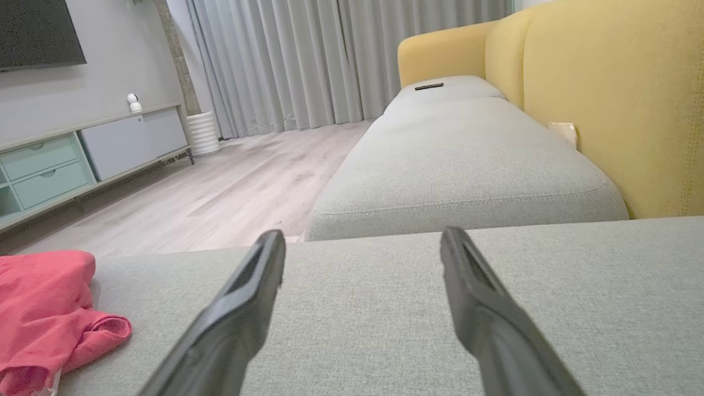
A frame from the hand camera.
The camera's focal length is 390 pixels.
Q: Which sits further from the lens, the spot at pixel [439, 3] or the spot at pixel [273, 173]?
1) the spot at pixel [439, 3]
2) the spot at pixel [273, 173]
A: 1) the spot at pixel [439, 3]
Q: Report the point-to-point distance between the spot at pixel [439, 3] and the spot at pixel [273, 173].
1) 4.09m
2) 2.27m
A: 2) 2.27m
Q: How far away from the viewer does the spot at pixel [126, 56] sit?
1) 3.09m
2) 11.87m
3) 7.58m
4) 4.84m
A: 1) 3.09m
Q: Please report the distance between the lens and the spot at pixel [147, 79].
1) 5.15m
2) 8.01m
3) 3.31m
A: 3) 3.31m
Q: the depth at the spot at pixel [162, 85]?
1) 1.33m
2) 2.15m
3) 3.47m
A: 3) 3.47m
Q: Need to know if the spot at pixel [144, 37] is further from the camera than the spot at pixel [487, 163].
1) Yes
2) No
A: 1) Yes
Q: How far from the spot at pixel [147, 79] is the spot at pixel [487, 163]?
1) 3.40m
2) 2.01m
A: 1) 3.40m
